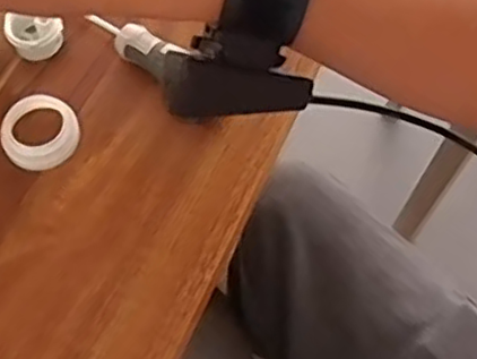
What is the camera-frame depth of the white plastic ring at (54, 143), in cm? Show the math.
Edges: (0, 133), (81, 133)
Physical size across the view ≈ 5.0 cm
Apparent size = 81 - 0 = 81 px
Focal length ≈ 750 px
Distance = focal length × physical size / apparent size = 750 × 5.0 / 81 = 46.3 cm
